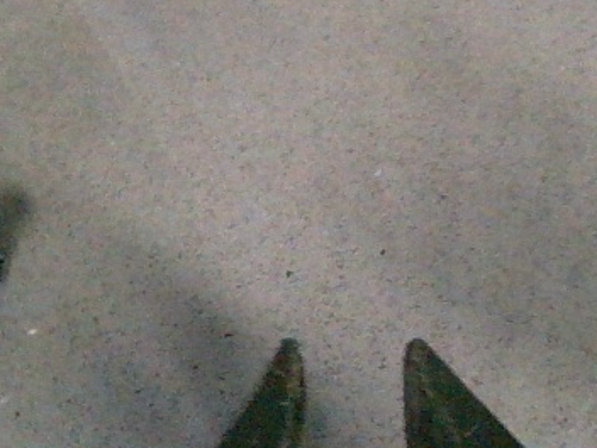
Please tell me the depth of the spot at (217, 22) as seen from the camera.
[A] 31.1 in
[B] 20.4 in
B
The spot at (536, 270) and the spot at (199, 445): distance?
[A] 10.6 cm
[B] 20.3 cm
B
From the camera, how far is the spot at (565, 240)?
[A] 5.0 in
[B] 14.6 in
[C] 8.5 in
B
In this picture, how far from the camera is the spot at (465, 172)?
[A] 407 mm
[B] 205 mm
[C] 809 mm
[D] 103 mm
A
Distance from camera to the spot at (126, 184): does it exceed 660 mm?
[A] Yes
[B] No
B
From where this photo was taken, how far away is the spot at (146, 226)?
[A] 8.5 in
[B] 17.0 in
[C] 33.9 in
B
